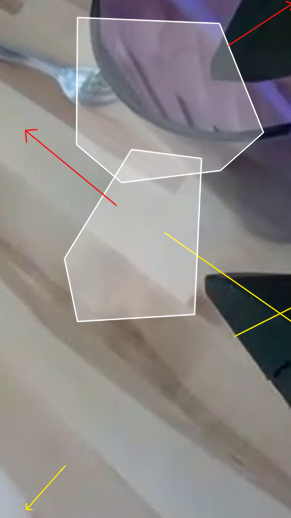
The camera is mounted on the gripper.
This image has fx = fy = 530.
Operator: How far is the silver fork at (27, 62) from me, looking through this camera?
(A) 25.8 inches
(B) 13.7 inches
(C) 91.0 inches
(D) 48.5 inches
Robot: B
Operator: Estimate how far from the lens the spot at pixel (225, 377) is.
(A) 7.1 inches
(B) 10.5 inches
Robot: B
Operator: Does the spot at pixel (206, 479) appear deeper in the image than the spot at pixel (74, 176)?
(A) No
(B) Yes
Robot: A
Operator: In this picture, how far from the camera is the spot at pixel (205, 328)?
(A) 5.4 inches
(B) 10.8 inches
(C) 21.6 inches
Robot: B
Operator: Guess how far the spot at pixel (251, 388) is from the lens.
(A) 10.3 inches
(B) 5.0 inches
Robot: A
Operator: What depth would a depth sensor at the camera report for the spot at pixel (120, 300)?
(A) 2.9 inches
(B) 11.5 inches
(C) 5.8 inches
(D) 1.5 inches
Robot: B
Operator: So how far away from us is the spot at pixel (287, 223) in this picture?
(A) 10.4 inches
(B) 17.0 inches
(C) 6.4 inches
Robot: A
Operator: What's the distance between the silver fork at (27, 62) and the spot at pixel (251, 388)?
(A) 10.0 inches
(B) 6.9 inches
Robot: A
